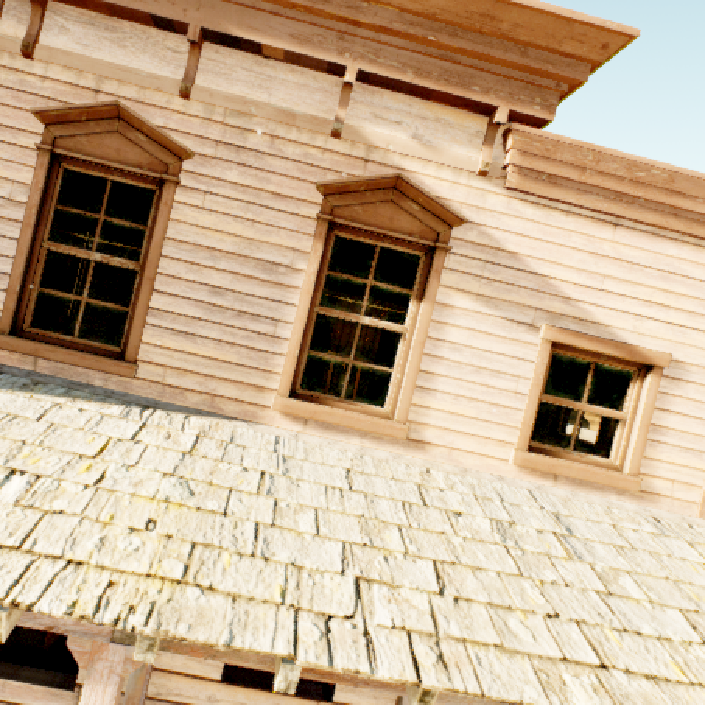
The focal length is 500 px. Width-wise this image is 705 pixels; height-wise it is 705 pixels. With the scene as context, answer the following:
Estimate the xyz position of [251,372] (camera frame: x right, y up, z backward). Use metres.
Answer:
(-0.94, -0.18, -4.51)

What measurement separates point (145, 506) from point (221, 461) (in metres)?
0.81

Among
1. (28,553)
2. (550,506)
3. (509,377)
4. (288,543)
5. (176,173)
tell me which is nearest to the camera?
(28,553)

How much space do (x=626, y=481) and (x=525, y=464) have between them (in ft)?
3.30

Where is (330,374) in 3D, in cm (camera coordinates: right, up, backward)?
(-52, -47, -1103)

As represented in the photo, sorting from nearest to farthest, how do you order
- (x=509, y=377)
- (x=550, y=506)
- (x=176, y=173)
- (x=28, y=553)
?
(x=28, y=553)
(x=176, y=173)
(x=550, y=506)
(x=509, y=377)

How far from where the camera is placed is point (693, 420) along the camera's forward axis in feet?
17.2

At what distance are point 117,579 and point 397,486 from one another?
233cm

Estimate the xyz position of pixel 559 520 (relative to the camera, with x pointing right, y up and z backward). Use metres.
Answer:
(1.70, -1.40, -4.41)

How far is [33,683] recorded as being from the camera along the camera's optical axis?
4327mm

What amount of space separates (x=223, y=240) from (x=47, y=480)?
2.45 meters

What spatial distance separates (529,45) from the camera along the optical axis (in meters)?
4.39

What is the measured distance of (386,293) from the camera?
491cm

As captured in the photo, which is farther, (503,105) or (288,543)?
(503,105)

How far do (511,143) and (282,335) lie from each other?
2.71 meters

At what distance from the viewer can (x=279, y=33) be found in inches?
165

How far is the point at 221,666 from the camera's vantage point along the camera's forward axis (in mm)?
4593

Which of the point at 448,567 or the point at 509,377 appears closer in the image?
the point at 448,567

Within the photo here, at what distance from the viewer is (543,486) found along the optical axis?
4.98 m

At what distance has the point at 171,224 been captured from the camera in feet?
14.2

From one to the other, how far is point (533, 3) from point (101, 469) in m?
4.90

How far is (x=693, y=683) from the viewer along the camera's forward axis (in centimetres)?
304

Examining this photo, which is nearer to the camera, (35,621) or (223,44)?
(35,621)
